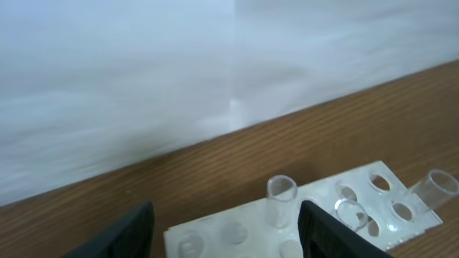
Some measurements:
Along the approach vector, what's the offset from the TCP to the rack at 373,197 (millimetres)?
It's 65 millimetres.
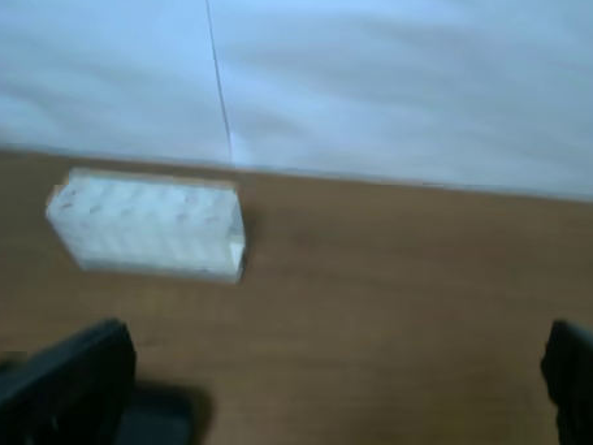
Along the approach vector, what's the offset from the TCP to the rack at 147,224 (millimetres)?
It's 282 millimetres.
